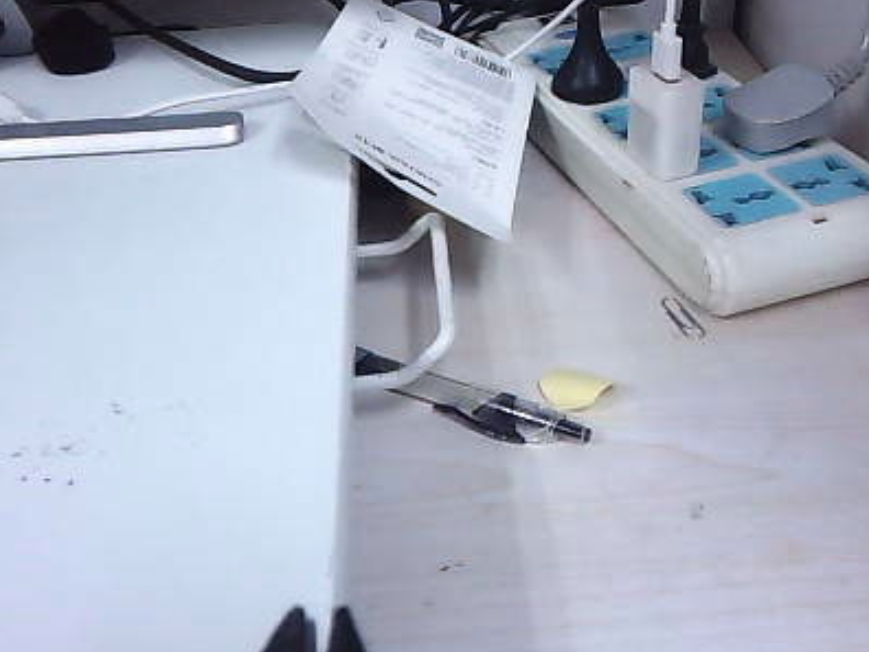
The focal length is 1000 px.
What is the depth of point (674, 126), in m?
0.420
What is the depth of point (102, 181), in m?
0.415
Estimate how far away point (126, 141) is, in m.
0.435
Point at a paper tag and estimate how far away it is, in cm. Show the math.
Pixel: (413, 97)
Endpoints: (314, 55), (520, 158)
Apparent span = √((520 - 314)² + (158 - 55)²) = 230 px
Real span ≈ 10.7 cm
Depth = focal length × real span / apparent span = 1000 × 10.7 / 230 = 46.5 cm
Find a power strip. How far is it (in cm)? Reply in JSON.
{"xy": [760, 229], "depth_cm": 39.3}
